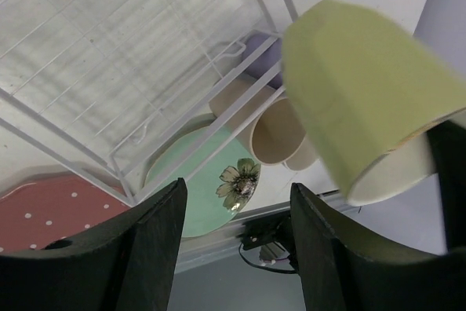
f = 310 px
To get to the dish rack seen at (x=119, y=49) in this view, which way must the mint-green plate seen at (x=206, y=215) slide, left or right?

Left

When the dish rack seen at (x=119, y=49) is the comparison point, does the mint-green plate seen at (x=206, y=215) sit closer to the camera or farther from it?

Farther

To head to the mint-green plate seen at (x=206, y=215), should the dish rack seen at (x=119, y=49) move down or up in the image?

Down

